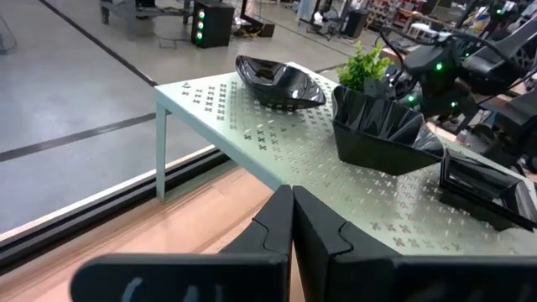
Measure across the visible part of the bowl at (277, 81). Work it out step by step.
Real size ~ 8.1 cm
Edge pixels: (240, 78), (324, 94)
Apparent size = sqrt((324 - 240)**2 + (94 - 78)**2) = 86 px
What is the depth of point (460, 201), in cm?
20.0
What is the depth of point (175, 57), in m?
3.024
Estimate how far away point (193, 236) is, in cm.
31.0
